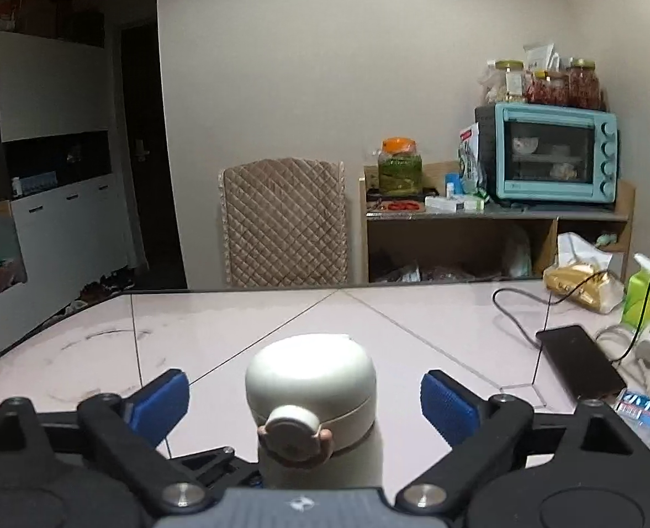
- camera proximity the surface at <632, 103> vs the surface at <176, 195>: the surface at <632, 103>
- front-most of the surface at <558, 173>, the surface at <132, 15>: the surface at <558, 173>
- 3D dist the surface at <132, 15> to the surface at <111, 390>: 3.17 m
- camera range gap the surface at <40, 223> over the surface at <432, 34>: 0.87 m
- the surface at <111, 390> distance from viewpoint: 0.47 m
- spatial distance the surface at <632, 103> to the surface at <432, 34>: 0.73 m
